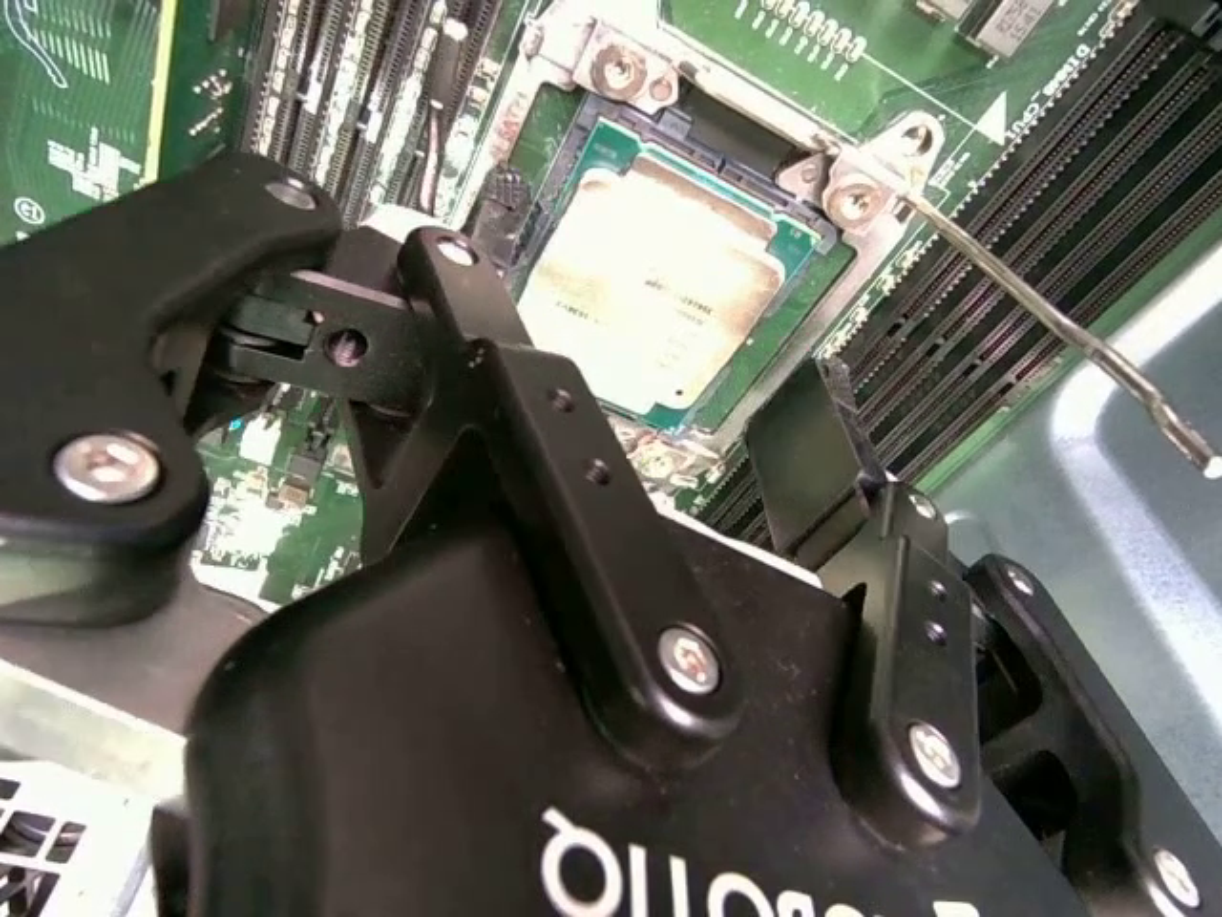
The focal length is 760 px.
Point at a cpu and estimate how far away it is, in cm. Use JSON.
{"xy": [659, 277], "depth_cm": 13.9}
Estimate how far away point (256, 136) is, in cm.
12.8
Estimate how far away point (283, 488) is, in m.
0.189
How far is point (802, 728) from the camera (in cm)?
7.7
